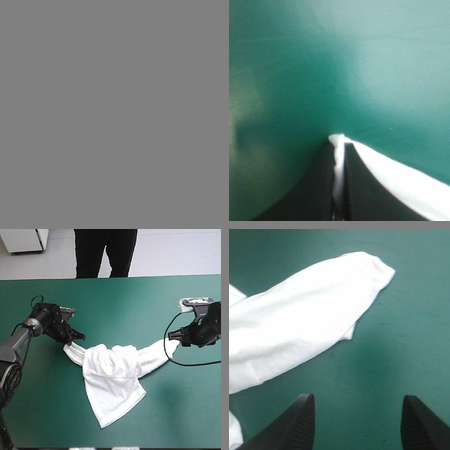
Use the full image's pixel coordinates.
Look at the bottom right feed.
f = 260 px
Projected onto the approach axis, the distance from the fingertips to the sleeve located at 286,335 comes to 16 centimetres.
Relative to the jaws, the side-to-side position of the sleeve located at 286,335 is 7 centimetres left.
